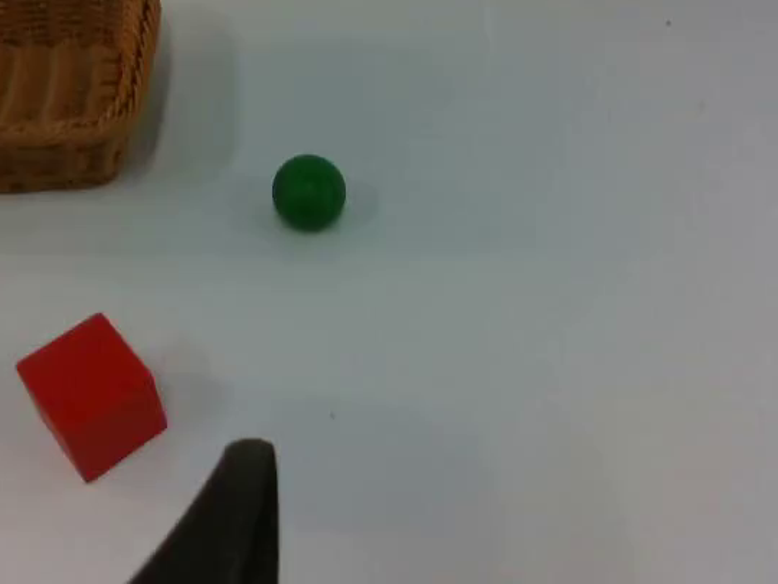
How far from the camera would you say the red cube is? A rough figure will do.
~404 mm.
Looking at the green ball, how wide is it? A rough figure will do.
~43 mm.
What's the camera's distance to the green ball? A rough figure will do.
~503 mm.
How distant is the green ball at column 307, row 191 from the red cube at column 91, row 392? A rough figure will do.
~172 mm.
